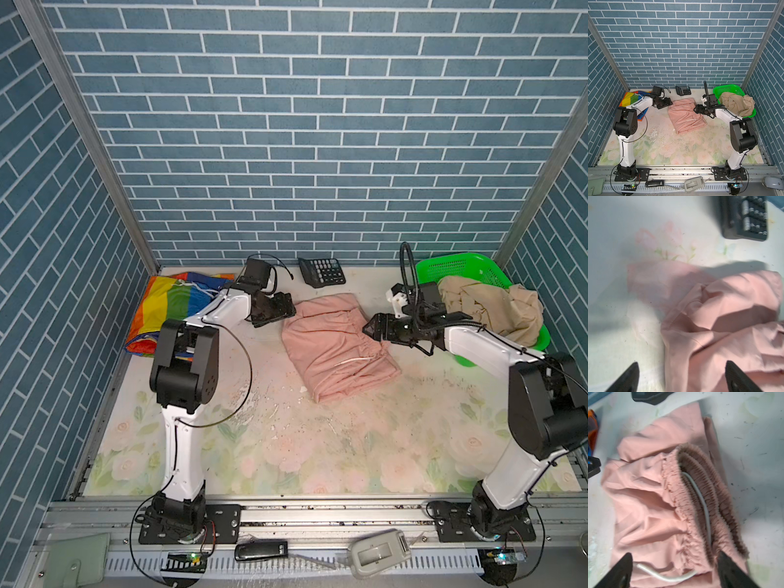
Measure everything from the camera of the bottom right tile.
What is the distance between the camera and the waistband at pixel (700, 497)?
The waistband at pixel (700, 497) sits about 5.0 inches away.
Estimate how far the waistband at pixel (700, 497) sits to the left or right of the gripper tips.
1.3 inches right or so.
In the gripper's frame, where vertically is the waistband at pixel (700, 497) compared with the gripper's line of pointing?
Target offset 1.0 inches up.
